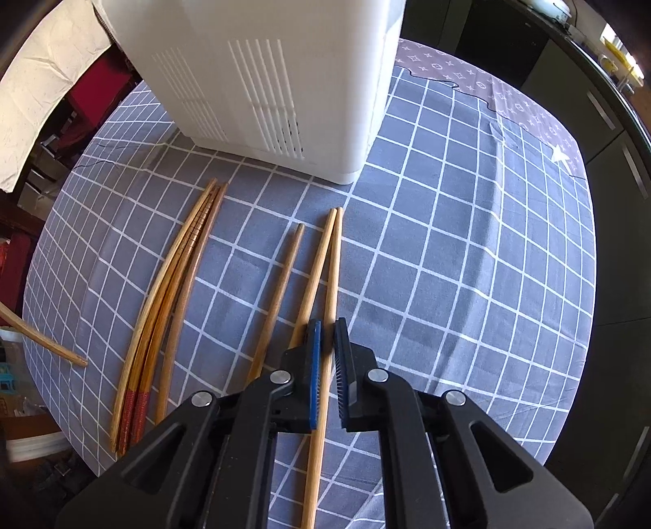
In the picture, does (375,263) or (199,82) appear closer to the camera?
(199,82)

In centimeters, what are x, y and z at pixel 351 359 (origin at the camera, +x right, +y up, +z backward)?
(1.1, -3.4, -9.1)

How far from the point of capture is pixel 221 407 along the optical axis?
0.225ft

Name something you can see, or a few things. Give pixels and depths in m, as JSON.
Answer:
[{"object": "desk", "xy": [468, 285], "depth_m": 0.130}]

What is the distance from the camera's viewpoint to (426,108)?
162mm

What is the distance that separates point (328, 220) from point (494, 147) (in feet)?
0.511

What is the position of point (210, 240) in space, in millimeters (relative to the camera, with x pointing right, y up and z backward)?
(-70, 18, -144)

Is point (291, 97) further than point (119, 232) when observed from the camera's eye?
No

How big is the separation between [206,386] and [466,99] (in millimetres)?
308

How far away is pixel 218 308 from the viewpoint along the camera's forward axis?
13.4 centimetres

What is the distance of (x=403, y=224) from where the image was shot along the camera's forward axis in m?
0.140

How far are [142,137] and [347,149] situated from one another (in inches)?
8.48

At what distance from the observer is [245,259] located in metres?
0.140

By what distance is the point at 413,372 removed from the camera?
121 millimetres

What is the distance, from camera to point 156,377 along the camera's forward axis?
126 mm

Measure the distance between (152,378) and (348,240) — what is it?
154 mm

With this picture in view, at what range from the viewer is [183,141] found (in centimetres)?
16.6
